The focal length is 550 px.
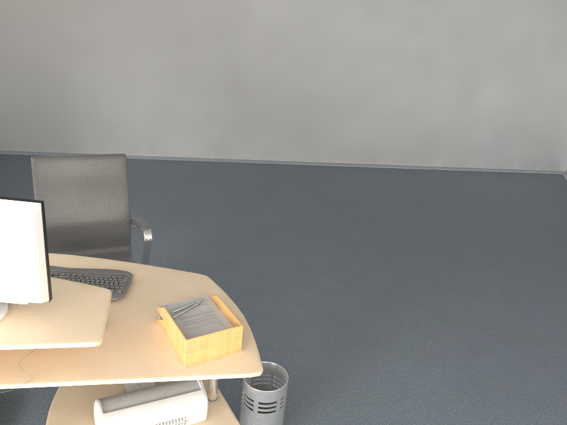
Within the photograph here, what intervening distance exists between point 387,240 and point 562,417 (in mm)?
2167

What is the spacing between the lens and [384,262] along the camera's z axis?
4.48 metres

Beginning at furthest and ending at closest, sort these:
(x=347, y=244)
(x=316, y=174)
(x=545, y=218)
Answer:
(x=316, y=174), (x=545, y=218), (x=347, y=244)

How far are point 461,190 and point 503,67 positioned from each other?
161cm

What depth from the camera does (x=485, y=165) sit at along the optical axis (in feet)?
23.2

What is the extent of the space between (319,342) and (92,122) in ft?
12.8

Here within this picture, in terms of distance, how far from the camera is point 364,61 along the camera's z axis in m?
6.25

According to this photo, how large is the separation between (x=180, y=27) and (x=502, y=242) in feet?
12.6

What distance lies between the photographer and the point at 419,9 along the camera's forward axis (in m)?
6.12

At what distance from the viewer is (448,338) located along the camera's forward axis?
11.7 ft

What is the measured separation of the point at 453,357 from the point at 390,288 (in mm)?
818

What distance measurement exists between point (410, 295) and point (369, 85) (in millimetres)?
3119

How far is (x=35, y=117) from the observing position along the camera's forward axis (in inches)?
233

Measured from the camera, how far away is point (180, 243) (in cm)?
446

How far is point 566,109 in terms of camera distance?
6928 mm

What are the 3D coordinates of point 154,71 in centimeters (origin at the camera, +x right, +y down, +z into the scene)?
(-137, -150, 592)

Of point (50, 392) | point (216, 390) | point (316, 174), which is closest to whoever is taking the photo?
point (216, 390)

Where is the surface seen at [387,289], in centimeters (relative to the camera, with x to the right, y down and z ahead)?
(77, 57, 409)

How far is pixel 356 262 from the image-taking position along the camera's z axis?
4.43 m

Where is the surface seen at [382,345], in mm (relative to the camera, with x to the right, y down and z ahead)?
(617, 833, 3443)

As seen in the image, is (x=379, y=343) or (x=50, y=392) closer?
(x=50, y=392)

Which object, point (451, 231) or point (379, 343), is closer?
point (379, 343)

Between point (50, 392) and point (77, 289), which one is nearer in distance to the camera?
point (77, 289)
